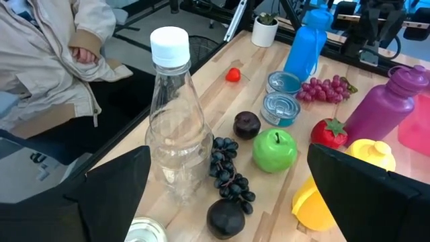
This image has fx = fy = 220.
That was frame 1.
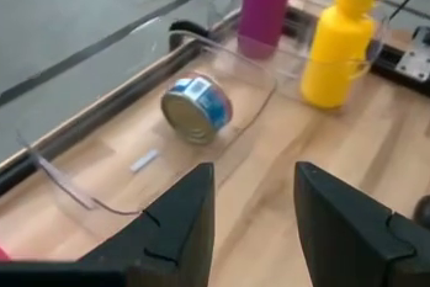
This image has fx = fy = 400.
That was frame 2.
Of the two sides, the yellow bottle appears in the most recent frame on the right.
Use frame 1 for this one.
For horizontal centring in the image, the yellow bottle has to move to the left.
